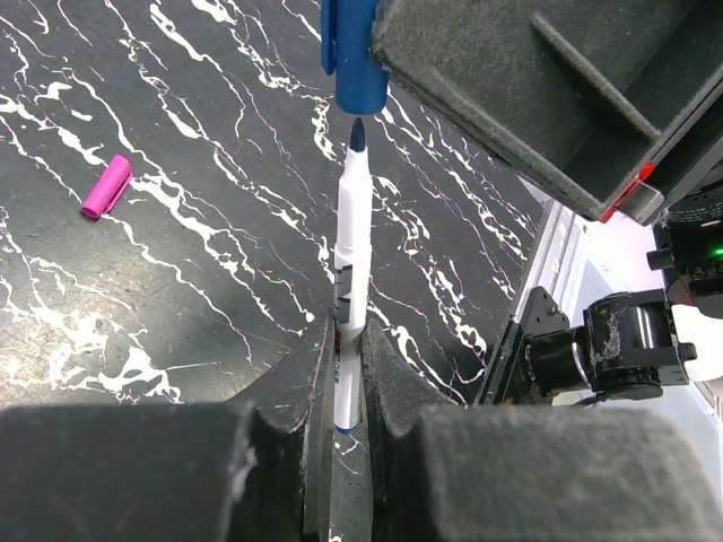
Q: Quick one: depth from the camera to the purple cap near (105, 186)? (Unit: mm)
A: It's about 263 mm away.
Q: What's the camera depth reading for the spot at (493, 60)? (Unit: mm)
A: It's roughly 90 mm from the lens.
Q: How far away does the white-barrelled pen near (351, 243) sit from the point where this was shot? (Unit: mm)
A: About 116 mm.
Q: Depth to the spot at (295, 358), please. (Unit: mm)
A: Close to 107 mm.
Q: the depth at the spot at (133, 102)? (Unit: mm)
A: It's roughly 302 mm from the lens.
